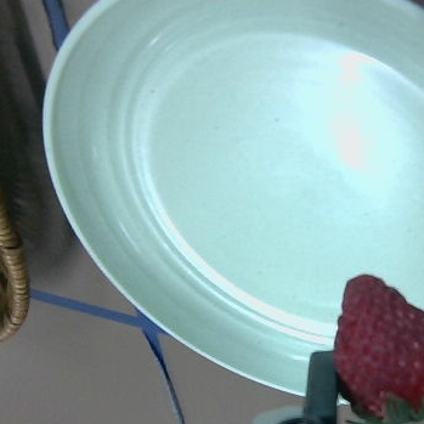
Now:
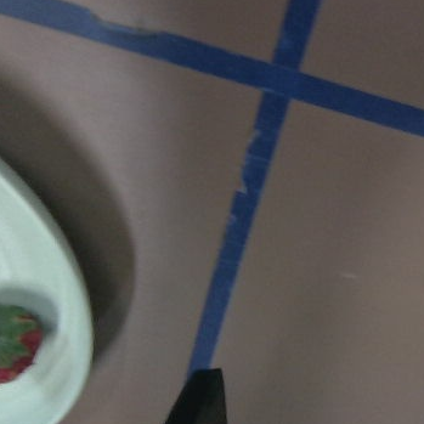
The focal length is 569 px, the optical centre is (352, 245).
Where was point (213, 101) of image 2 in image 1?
out of view
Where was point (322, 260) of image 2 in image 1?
out of view
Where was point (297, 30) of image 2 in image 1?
out of view
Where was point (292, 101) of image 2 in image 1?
out of view
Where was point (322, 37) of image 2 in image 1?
out of view
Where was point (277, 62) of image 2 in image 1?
out of view
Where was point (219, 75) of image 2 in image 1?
out of view
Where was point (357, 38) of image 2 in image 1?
out of view
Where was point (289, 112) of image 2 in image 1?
out of view
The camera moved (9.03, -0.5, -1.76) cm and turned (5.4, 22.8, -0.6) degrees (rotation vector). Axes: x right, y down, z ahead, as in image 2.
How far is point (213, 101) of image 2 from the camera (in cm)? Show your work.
Same point in image 1: out of view, so can't triangulate
Estimated depth ~ 19.4 cm
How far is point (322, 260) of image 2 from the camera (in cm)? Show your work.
Same point in image 1: out of view, so can't triangulate
Estimated depth ~ 23.3 cm
